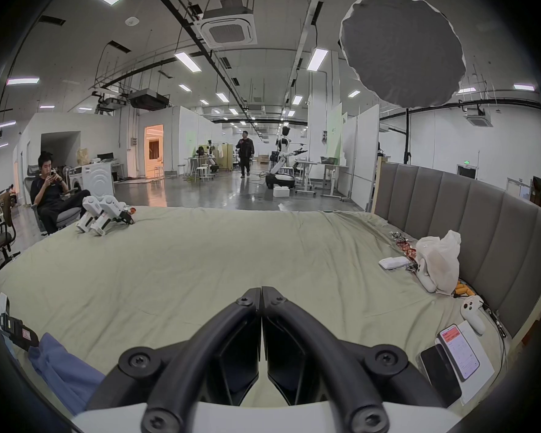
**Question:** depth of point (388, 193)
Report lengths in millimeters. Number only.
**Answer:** 868

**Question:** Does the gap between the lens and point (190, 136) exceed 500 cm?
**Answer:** Yes.

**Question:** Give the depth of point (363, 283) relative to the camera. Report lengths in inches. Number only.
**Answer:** 17

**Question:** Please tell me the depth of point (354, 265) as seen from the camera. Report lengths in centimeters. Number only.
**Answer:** 51

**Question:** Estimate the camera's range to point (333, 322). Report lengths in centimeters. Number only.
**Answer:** 31

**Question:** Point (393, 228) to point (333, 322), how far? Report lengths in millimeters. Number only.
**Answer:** 718

